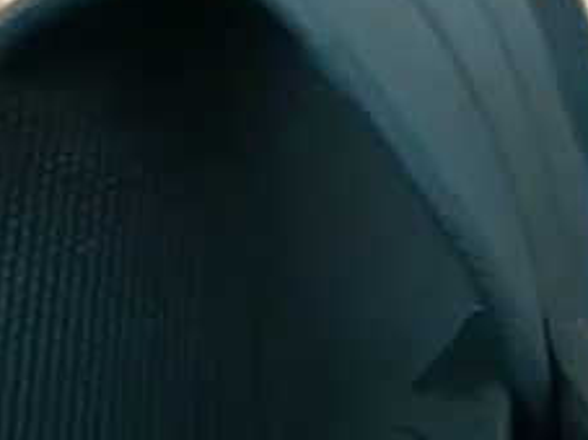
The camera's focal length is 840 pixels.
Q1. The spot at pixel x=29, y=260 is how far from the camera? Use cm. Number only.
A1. 13.7

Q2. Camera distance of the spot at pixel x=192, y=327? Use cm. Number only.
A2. 13.8

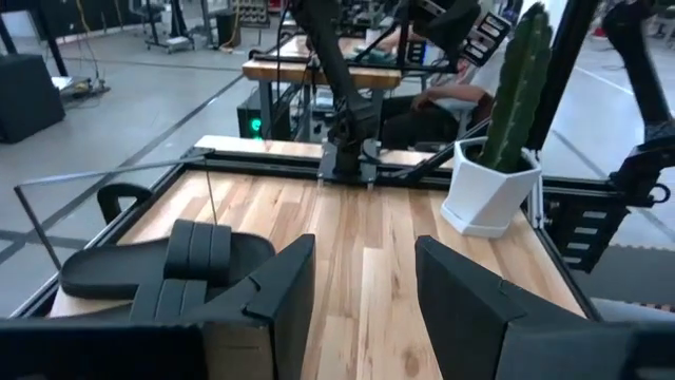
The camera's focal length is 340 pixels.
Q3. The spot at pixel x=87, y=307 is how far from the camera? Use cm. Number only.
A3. 40.1

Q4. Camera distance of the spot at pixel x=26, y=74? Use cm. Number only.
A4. 279.6

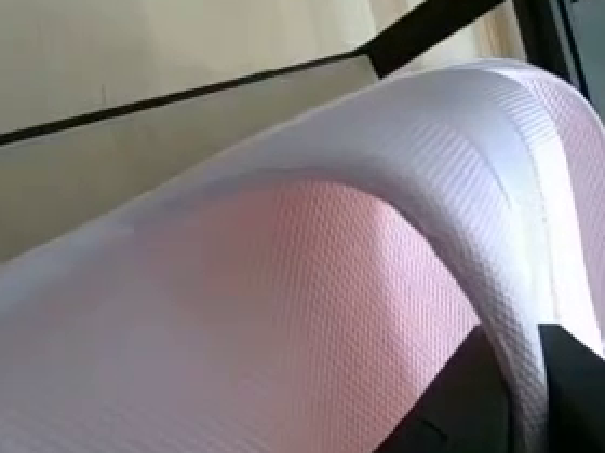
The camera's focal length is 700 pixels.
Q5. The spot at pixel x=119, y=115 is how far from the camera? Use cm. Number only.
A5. 20.0

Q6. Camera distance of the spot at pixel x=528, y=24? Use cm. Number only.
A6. 32.3

